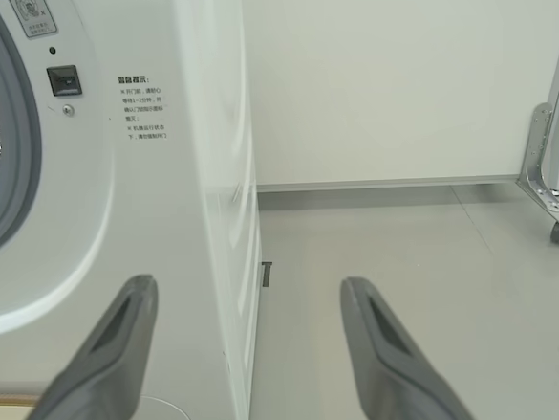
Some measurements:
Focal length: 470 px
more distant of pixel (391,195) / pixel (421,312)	pixel (391,195)
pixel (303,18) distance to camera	33.2 inches
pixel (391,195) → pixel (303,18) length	17.3 inches
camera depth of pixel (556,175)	39.7 inches
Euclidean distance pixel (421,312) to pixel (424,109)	15.5 inches
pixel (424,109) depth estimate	36.7 inches
